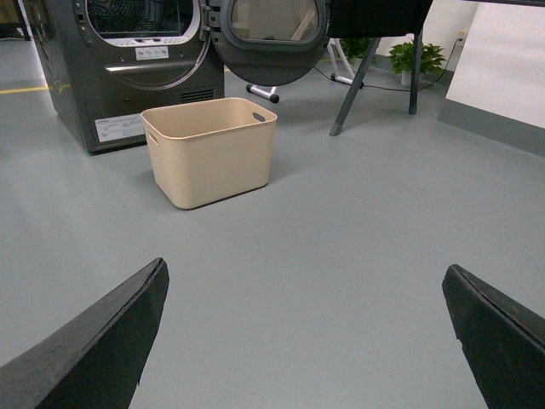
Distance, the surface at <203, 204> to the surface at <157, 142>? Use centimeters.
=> 22.6 centimeters
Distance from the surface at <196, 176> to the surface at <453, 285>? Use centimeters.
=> 93.6 centimeters
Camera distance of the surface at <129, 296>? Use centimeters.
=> 8.0 centimeters
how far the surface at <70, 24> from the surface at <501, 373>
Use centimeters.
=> 133.6 centimeters
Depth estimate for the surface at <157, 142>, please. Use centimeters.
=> 97.0 centimeters
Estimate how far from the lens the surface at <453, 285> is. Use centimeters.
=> 9.5 centimeters
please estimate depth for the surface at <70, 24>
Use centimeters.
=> 104.9 centimeters
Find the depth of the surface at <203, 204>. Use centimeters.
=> 105.4 centimeters
